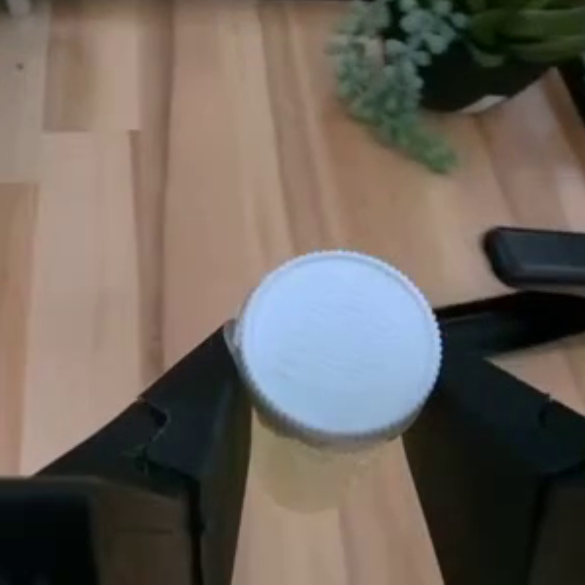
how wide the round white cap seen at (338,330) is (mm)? Best guess: 28 mm.
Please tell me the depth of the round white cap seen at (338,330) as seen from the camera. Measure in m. Roughly 0.084 m from the viewpoint.
